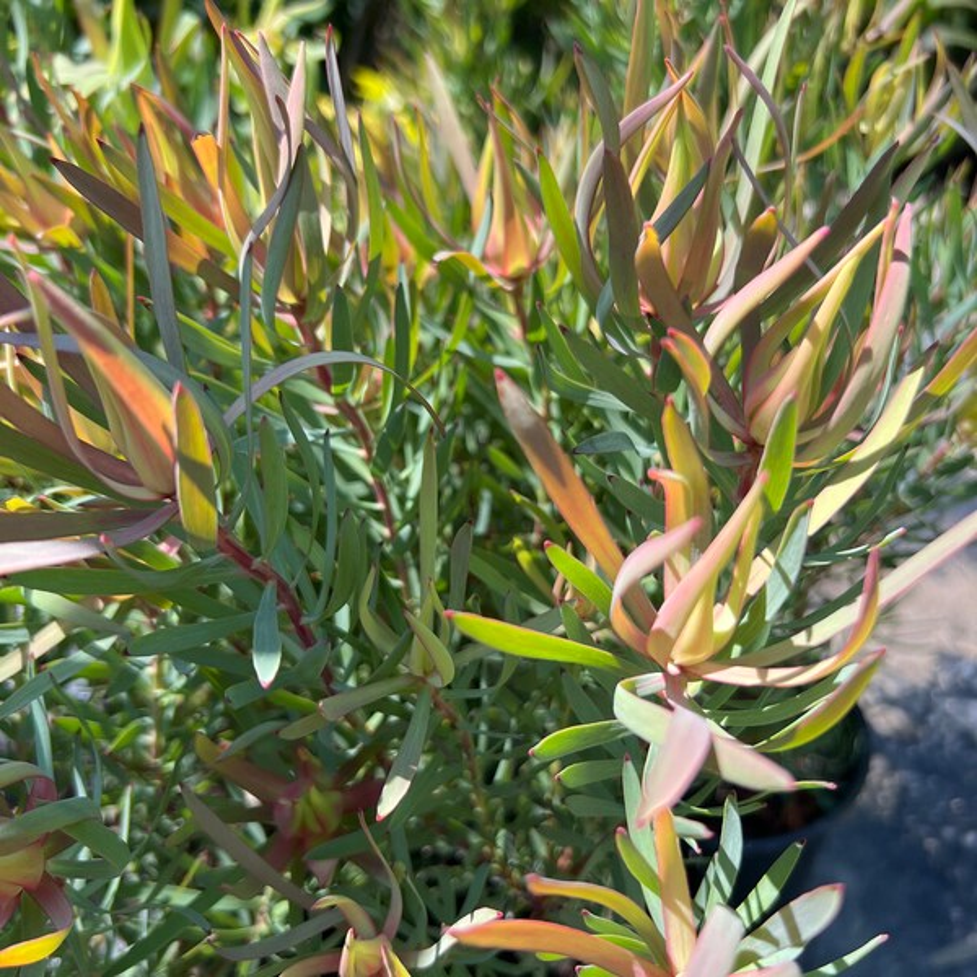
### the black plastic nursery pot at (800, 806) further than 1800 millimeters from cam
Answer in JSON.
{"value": false}

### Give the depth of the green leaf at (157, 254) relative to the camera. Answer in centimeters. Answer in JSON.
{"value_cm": 48}

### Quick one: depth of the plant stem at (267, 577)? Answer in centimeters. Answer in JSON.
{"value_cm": 52}

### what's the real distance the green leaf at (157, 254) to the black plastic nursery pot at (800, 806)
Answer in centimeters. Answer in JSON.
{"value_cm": 61}

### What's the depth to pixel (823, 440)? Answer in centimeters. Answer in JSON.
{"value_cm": 49}

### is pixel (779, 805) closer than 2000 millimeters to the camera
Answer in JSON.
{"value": true}

